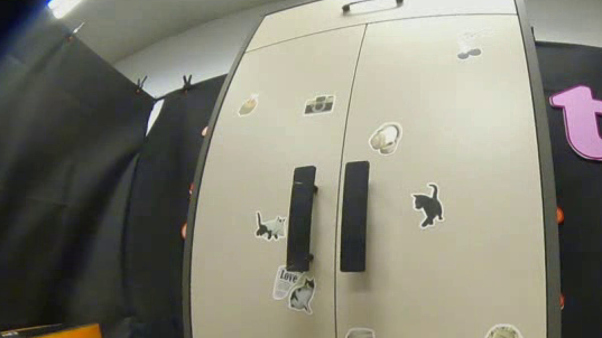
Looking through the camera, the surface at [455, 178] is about 40.8 cm away.
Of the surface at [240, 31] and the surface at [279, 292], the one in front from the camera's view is the surface at [279, 292].
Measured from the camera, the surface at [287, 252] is 42.0 cm away.
